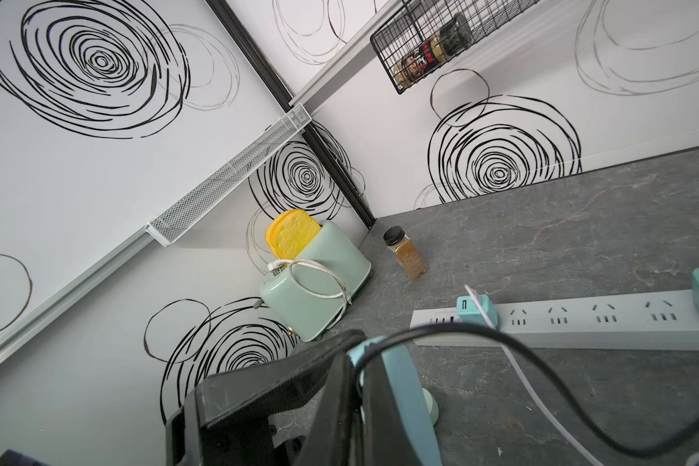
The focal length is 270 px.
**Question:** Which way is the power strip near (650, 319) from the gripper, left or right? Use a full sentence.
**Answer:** Compared with the jaws, the power strip near (650, 319) is off to the right.

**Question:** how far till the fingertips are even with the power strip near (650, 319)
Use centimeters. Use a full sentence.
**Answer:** The gripper's remaining advance to be level with the power strip near (650, 319) is 15.4cm.

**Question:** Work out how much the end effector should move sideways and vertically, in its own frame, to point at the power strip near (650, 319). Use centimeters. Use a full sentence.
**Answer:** The alignment correction needed for the power strip near (650, 319) in the gripper's frame is 30.9cm to the right and 12.5cm down.

